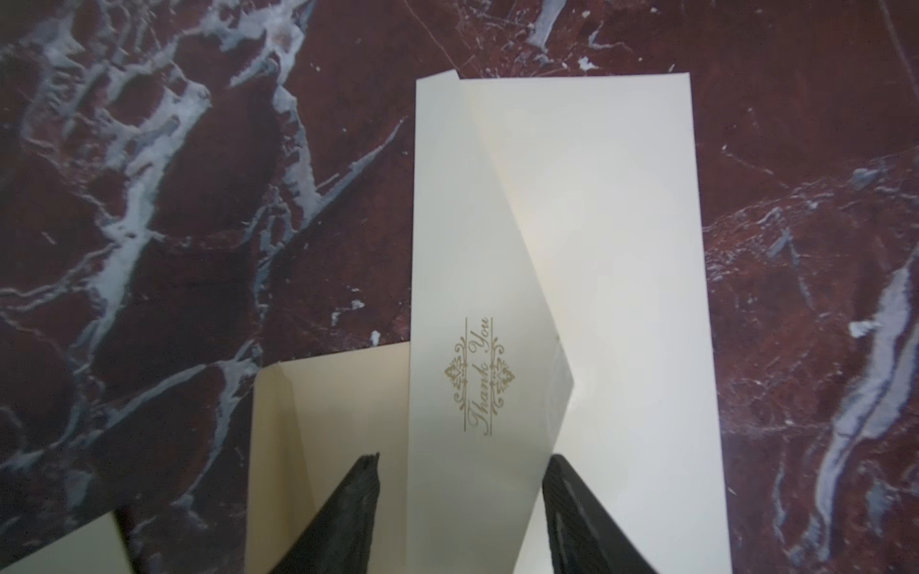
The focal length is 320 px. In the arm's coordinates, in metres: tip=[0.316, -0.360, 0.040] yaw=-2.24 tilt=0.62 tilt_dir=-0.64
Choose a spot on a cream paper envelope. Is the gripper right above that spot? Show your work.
Cream paper envelope: at (489, 387)
Where the gripper would land: (459, 442)
Gap right in the picture ≈ 0.011 m
Gap up in the picture ≈ 0.018 m
Picture right, in the arm's axes = (cos(yaw), sin(yaw)) = (cos(-2.24), sin(-2.24)) = (-0.620, -0.784)
Picture up, in the arm's axes = (-sin(yaw), cos(yaw)) = (0.784, -0.620)
Move = gap right × picture right + gap up × picture up = 0.011 × (-0.620, -0.784) + 0.018 × (0.784, -0.620) = (0.007, -0.020) m
Goal = tip + move = (0.316, -0.360) + (0.007, -0.020) = (0.323, -0.380) m
Length of the move = √(0.007² + (-0.020)²) = 0.021 m
Lined up (within 0.02 m)? 0.021 ≥ 0.02, so no
